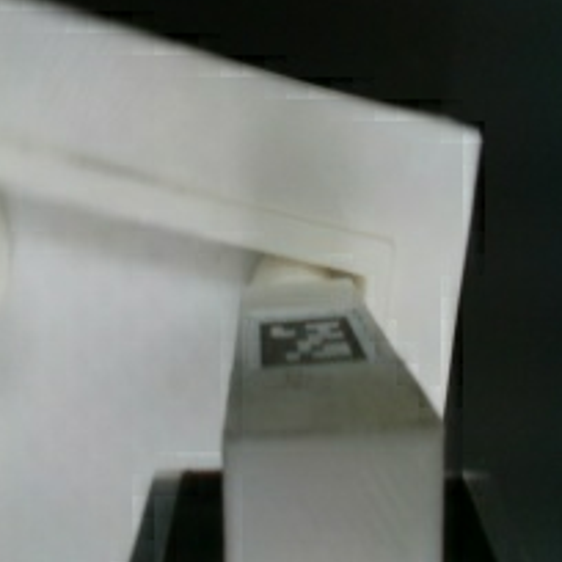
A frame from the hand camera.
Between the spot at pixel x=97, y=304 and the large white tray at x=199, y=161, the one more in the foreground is the large white tray at x=199, y=161.
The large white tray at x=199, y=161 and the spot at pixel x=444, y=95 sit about eighty-three millimetres from each other.
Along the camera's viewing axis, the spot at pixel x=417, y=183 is one hundred twenty-two millimetres out.
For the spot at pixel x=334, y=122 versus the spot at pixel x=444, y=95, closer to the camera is the spot at pixel x=334, y=122.
